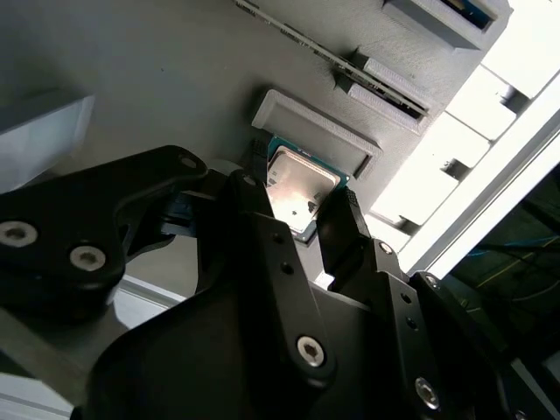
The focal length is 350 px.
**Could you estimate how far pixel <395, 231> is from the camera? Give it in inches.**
Pixel <395, 231> sits about 7.8 in away.

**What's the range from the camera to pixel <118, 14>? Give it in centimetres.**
13.8 cm, roughly.

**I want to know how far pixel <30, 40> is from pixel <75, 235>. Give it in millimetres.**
approx 123 mm

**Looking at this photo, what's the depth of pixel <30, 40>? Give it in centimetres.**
Looks like 14.2 cm.

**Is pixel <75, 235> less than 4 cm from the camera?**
nope

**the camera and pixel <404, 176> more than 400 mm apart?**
nope

